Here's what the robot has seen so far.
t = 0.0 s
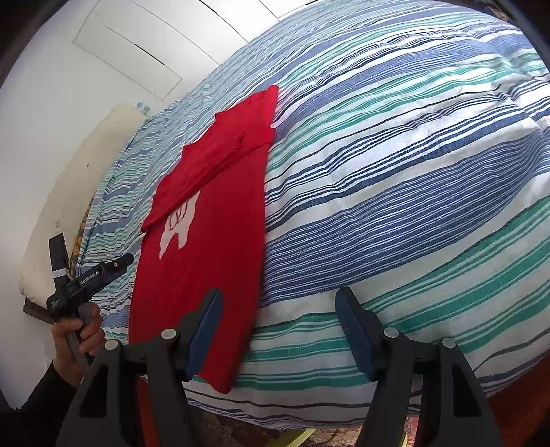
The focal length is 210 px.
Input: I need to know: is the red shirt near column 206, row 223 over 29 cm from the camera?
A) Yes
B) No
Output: B
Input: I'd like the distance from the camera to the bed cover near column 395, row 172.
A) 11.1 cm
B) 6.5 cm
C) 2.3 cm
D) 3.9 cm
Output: A
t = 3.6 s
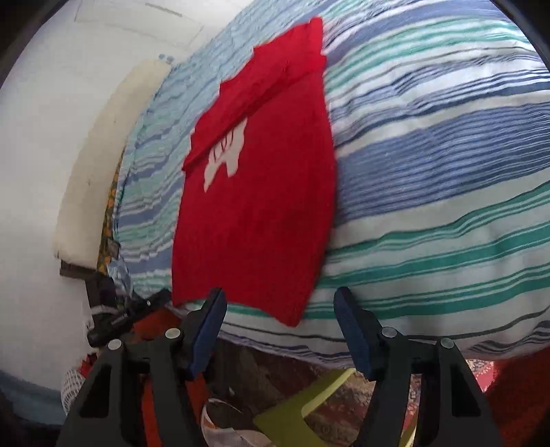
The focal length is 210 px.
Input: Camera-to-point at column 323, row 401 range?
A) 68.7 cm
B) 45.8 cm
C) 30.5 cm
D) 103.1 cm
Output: C
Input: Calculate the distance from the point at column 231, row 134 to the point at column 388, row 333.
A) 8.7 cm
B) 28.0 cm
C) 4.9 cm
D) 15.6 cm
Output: B
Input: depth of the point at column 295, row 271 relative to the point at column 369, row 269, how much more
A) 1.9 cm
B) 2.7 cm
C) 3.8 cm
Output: C
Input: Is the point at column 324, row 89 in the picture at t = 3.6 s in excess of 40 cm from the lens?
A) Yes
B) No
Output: B
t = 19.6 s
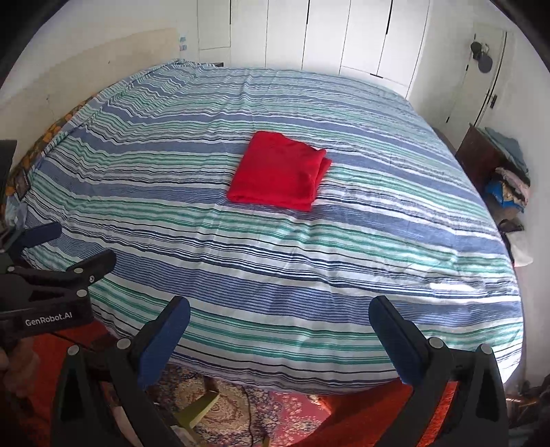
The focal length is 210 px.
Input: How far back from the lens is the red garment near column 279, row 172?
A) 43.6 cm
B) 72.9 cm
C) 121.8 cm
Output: A
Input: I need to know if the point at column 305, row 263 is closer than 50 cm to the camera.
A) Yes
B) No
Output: A
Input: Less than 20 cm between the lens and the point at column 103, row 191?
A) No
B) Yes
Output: A
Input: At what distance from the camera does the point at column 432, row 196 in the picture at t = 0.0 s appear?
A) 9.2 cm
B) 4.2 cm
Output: A
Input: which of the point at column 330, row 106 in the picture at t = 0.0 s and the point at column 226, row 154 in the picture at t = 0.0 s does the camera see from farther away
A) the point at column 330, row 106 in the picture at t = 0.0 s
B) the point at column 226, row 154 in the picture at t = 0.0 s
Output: B
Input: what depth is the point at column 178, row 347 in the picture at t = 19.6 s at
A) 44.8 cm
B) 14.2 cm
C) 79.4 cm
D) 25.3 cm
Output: D
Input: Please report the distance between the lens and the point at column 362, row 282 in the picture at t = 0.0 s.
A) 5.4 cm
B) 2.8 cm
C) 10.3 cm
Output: C
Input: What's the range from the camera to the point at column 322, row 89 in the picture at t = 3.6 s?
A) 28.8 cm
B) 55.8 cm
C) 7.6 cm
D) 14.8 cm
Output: D
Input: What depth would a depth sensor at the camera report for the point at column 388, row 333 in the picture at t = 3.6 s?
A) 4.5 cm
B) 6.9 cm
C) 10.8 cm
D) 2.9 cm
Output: B
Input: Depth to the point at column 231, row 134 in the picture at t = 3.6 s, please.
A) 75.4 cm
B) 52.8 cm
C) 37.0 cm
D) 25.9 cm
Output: D
